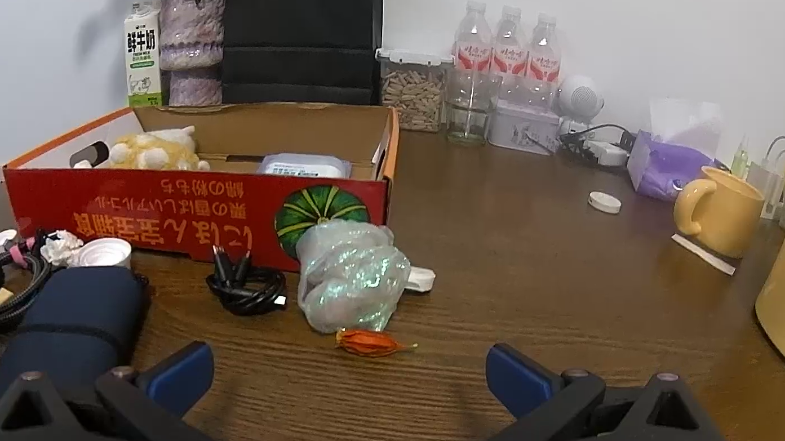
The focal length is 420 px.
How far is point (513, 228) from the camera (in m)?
0.358
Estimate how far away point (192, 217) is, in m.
0.266
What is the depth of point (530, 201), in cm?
41.5
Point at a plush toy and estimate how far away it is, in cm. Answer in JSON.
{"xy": [160, 148], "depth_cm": 34.9}
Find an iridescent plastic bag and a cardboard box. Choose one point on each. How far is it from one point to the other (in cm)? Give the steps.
Iridescent plastic bag: pixel (355, 273), depth: about 21.1 cm
Cardboard box: pixel (239, 209), depth: about 25.9 cm
Difference across the image: about 8.2 cm
Depth difference = 25.9 - 21.1 = 4.8 cm
Total distance = sqrt(difference across the image^2 + depth difference^2) = sqrt(8.2^2 + 4.8^2) = 9.5 cm
